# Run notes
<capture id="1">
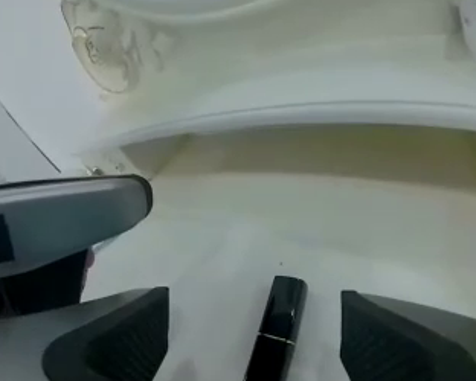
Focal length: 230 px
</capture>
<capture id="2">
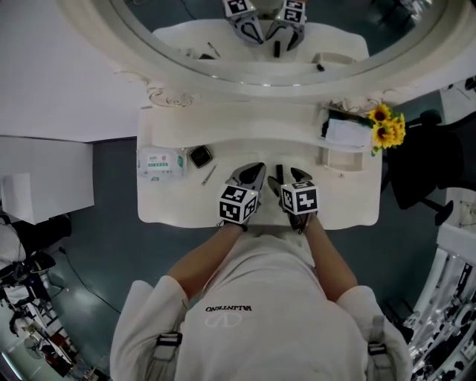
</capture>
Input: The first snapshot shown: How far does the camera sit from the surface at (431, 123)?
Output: 3.5 inches
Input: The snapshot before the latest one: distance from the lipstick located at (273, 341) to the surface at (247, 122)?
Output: 5.4 inches
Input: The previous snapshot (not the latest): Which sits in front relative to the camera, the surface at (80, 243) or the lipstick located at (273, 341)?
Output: The surface at (80, 243)
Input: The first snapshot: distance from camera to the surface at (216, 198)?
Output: 9.5 inches
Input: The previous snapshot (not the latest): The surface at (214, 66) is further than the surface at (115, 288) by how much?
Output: 1.6 inches
